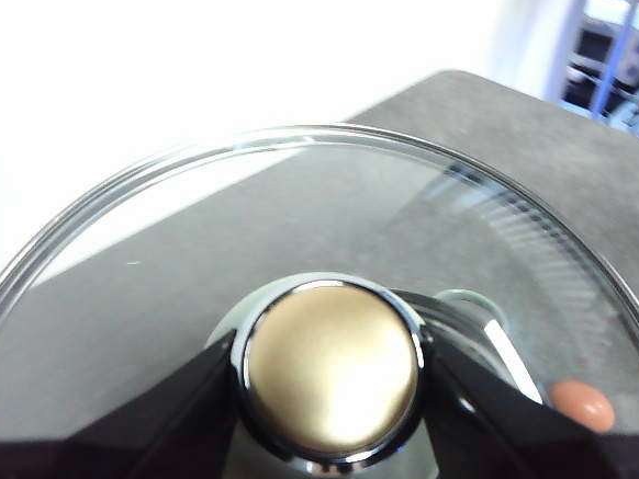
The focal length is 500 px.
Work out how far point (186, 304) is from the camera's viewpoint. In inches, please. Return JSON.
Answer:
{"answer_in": 22.9}
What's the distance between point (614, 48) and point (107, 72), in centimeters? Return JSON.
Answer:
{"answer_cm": 107.1}
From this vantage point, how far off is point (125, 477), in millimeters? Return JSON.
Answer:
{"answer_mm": 69}
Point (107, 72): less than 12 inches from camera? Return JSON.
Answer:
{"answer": false}
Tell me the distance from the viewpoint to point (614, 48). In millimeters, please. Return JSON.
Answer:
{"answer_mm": 1105}
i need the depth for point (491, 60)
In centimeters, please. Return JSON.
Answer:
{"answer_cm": 115.5}
